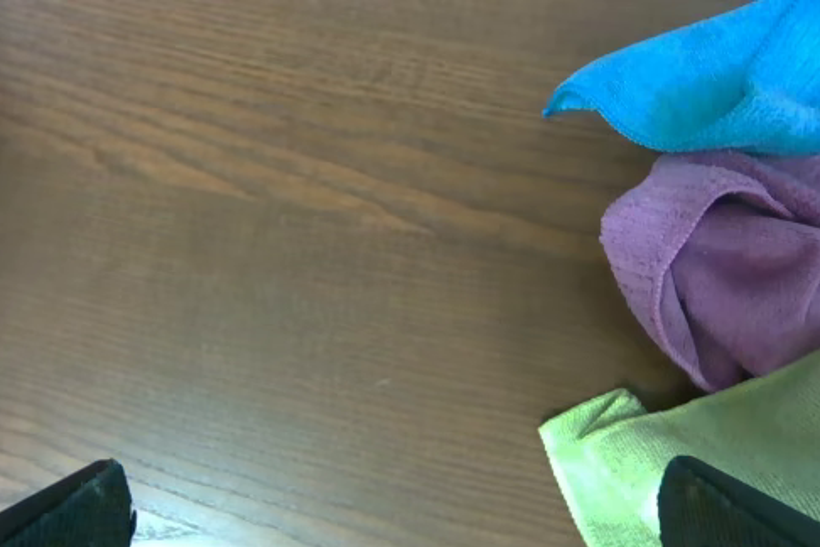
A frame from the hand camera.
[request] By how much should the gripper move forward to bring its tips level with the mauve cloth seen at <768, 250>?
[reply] 0.168 metres
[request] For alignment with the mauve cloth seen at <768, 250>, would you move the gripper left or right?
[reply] Right
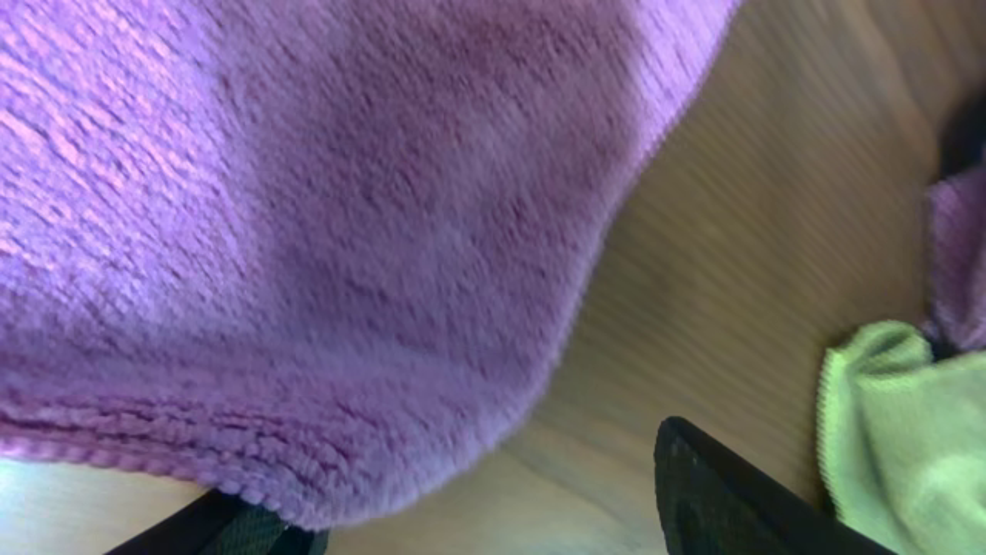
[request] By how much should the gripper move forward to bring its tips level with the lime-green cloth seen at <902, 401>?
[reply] 0.083 metres
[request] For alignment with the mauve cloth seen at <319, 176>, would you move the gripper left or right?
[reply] Left
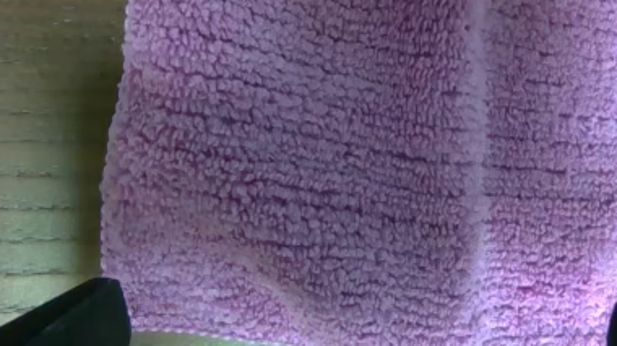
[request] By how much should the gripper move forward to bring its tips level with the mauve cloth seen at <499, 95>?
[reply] 0.051 metres
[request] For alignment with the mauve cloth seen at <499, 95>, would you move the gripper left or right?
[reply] Right
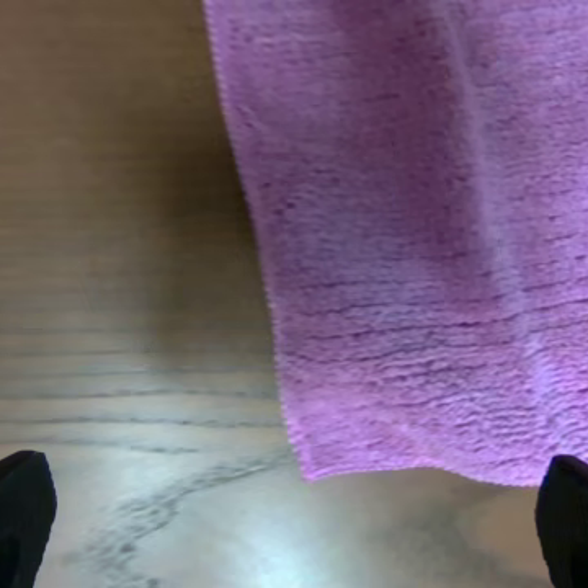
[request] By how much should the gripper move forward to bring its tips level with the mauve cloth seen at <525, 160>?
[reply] 0.108 metres
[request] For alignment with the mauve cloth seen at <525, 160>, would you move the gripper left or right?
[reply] Right
